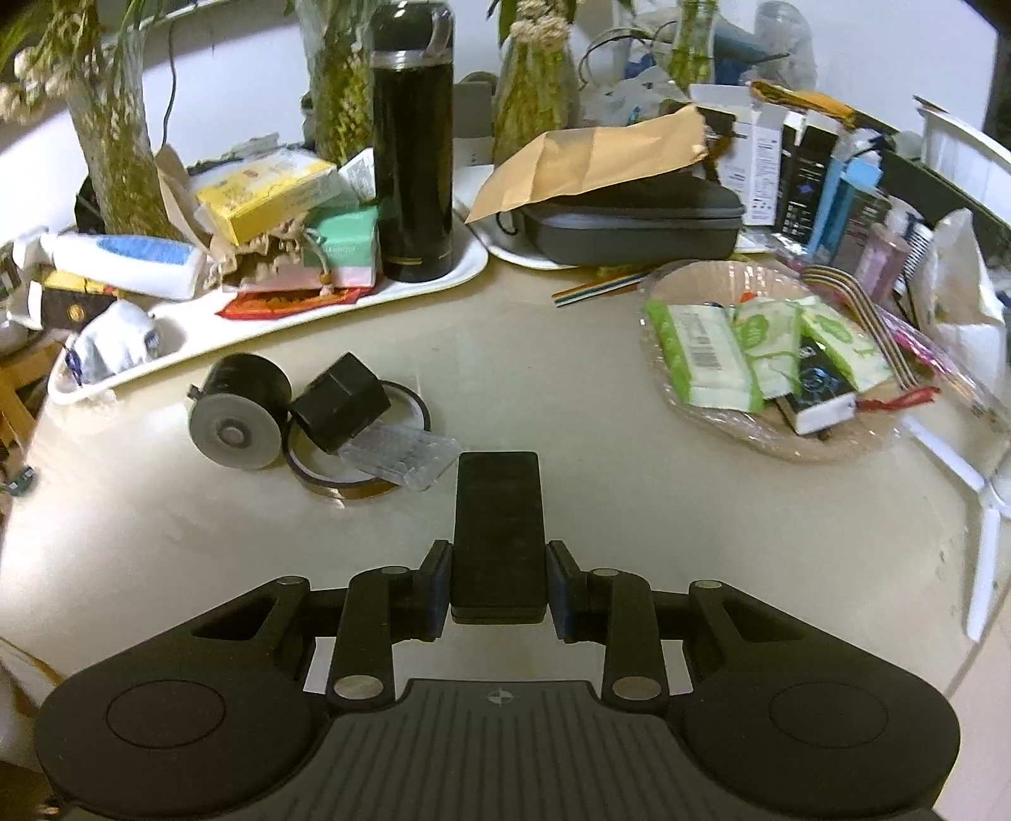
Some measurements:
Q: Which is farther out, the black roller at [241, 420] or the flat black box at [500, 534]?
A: Farther: the black roller
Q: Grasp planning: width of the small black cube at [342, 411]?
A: 1.9 inches
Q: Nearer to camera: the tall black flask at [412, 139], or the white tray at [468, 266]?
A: Going with the tall black flask.
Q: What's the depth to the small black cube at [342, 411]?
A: Somewhere near 9.6 inches.
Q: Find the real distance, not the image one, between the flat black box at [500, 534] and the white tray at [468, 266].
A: About 12.2 inches apart.
